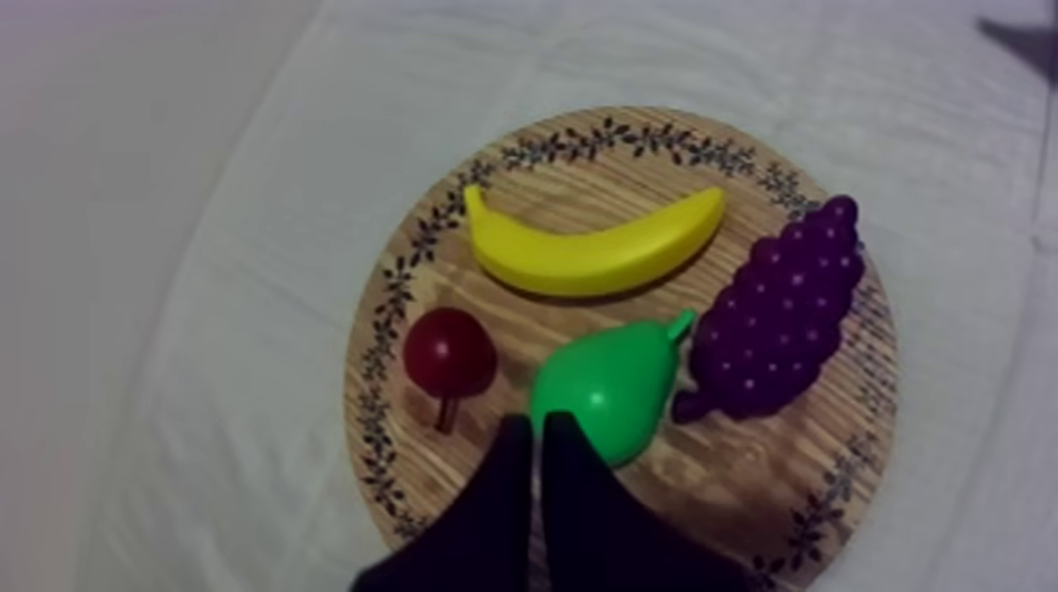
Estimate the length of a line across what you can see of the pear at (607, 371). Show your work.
Actual span ≈ 5.9 cm
Edge pixels: (556, 351), (666, 395)
Apparent span = √((666 - 556)² + (395 - 351)²) = 118 px
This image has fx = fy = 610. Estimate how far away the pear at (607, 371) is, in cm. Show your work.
Distance from the camera = focal length × actual span / apparent span = 610 × 5.9 / 118 = 30.5 cm
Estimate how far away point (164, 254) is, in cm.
46.8
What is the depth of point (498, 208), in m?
0.39
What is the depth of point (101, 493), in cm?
46.3
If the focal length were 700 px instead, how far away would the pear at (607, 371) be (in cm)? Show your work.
Distance from the camera = focal length × actual span / apparent span = 700 × 5.9 / 118 = 35.0 cm
